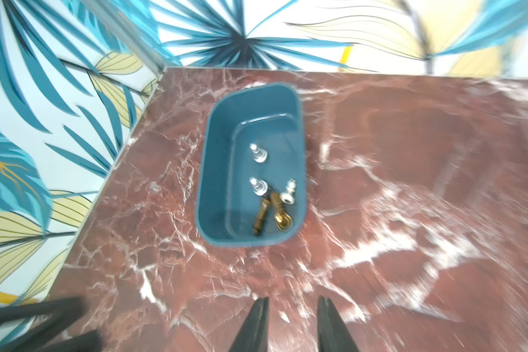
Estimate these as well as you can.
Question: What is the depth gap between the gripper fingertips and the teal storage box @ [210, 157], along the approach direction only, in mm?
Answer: 275 mm

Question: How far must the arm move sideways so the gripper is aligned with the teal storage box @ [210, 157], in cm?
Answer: left 13.8 cm

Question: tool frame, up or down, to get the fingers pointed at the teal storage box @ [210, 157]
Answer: down

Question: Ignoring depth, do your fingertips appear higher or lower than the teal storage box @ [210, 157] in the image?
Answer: lower

